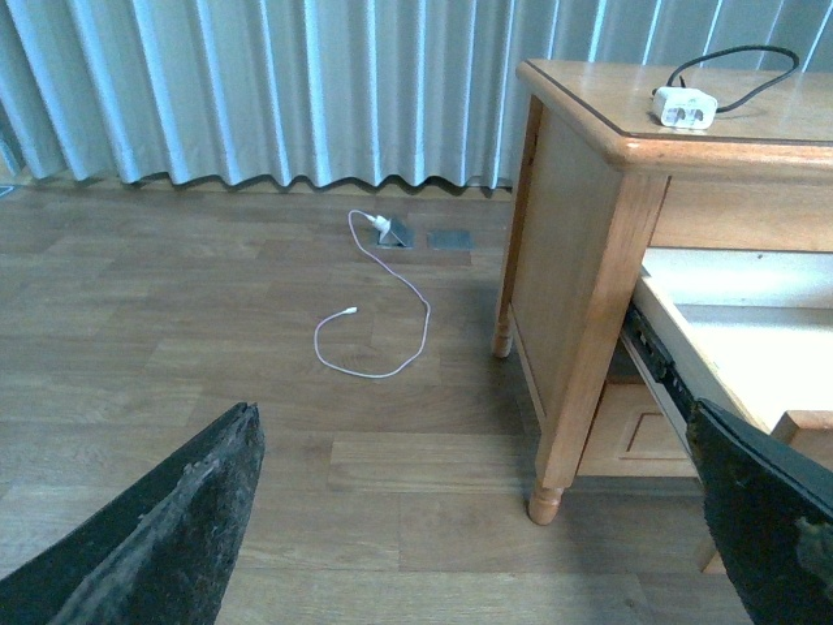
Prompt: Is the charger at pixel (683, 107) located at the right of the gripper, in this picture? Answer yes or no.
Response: Yes.

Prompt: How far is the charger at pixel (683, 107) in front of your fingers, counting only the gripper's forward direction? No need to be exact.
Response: 35 centimeters.

